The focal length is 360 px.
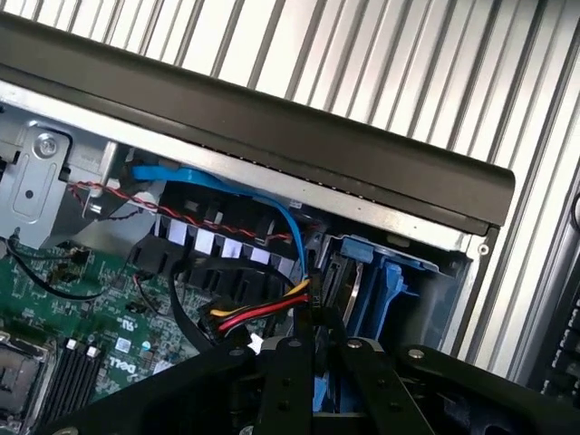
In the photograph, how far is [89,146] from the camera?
25.8cm

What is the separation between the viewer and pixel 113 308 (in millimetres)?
338

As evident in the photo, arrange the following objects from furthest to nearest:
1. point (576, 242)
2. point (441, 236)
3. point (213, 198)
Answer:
point (576, 242), point (213, 198), point (441, 236)

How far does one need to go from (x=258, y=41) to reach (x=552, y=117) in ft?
0.97

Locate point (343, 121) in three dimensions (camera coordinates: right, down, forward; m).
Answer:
(0.027, -0.050, 0.179)

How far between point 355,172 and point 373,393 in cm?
11.3

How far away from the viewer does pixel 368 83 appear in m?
0.35

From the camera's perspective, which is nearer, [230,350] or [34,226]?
[230,350]

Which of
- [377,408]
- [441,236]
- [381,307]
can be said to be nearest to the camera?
[377,408]

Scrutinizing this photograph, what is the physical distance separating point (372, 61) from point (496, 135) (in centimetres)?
14.1

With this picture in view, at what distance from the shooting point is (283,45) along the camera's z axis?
35.8 cm

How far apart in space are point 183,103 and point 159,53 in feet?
0.76

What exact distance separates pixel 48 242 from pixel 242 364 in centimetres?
23.5

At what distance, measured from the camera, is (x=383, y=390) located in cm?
8.2

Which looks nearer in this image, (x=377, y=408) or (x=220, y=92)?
(x=377, y=408)

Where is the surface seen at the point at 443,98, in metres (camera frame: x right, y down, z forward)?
(0.151, -0.121, 0.347)

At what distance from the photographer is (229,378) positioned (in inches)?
3.74

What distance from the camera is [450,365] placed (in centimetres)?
9.7

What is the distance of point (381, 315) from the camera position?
21.1 centimetres

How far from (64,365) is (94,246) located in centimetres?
11.5

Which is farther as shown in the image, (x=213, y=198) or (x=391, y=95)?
(x=391, y=95)

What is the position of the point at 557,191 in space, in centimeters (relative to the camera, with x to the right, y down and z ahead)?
(25.5, -2.8, 33.5)

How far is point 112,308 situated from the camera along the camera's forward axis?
0.34 metres
